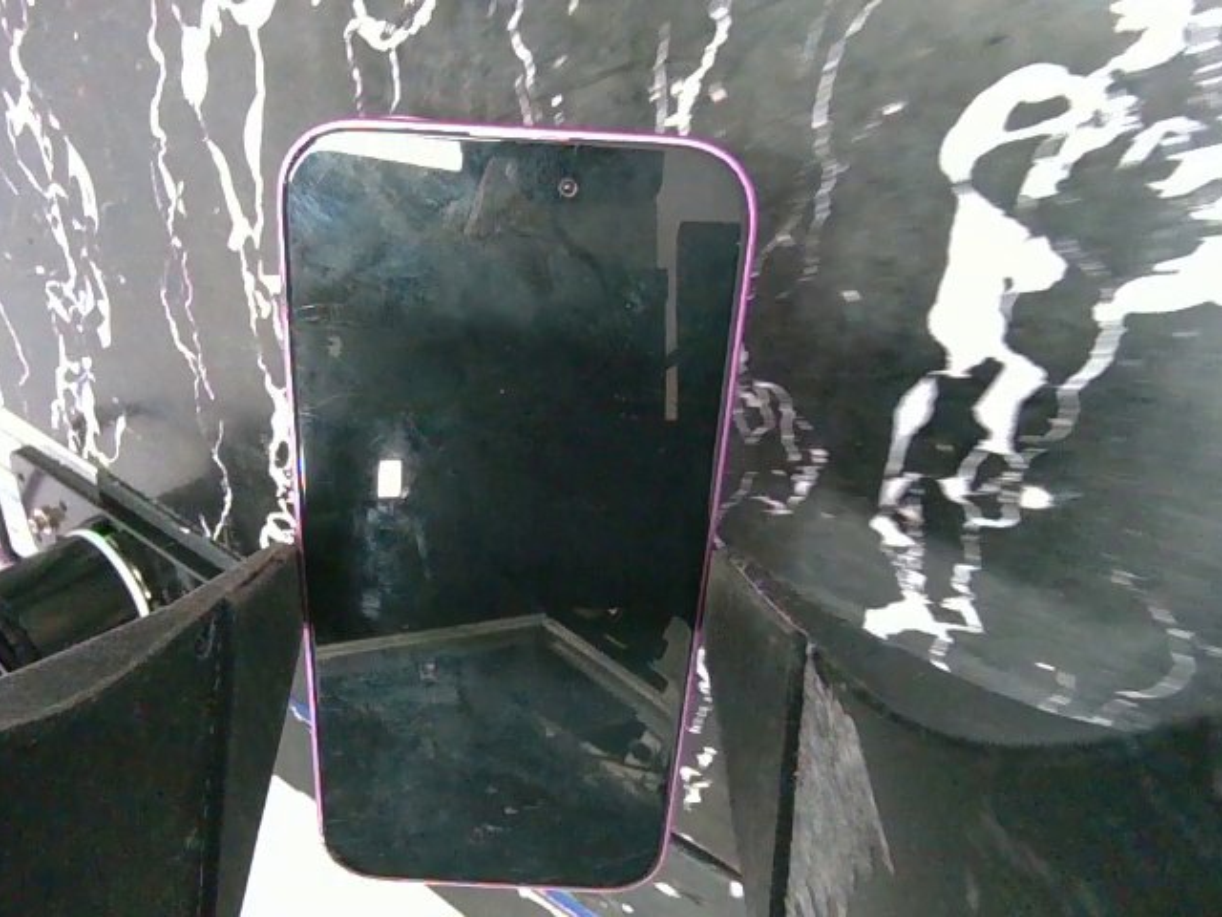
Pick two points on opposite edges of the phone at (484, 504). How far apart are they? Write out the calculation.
Physical size ≈ 6.9 cm
Edges: (298, 493), (714, 519)
Apparent size = √((714 − 298)² + (519 − 493)²) = 417 px
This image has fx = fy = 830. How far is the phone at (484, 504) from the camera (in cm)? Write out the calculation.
Distance = focal length × physical size / apparent size = 830 × 6.9 / 417 = 13.7 cm
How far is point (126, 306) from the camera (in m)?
0.313
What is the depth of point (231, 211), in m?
0.255
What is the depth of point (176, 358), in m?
0.307
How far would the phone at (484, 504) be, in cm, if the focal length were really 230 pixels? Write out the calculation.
Distance = focal length × physical size / apparent size = 230 × 6.9 / 417 = 3.8 cm
